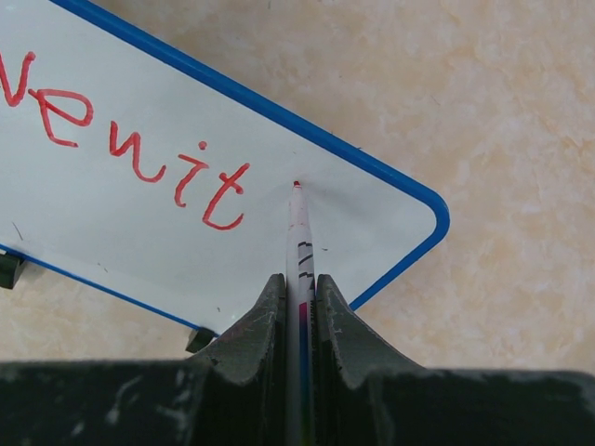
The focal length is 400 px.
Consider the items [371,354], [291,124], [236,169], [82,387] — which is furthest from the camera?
[236,169]

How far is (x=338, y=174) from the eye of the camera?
0.18 metres

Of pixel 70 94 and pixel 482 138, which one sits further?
pixel 482 138

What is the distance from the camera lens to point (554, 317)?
1.359 ft

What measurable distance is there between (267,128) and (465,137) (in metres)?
0.28

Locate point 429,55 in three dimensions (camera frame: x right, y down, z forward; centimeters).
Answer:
(12.3, -15.6, 36.8)

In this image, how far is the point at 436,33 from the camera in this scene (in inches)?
14.48

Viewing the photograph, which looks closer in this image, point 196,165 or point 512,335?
point 196,165

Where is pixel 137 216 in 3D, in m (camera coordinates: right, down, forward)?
(-0.092, -0.003, 0.234)

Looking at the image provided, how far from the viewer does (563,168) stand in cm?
40.4

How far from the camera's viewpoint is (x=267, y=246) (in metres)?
0.23

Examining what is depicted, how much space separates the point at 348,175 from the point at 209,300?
154 mm

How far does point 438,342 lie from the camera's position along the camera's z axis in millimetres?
390

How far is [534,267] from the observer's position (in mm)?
406

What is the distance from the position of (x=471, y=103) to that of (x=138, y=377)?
0.41 meters

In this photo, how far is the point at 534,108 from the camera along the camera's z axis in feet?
1.29

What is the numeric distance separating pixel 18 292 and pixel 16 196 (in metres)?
0.11

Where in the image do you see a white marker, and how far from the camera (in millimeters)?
(298,237), 151 millimeters
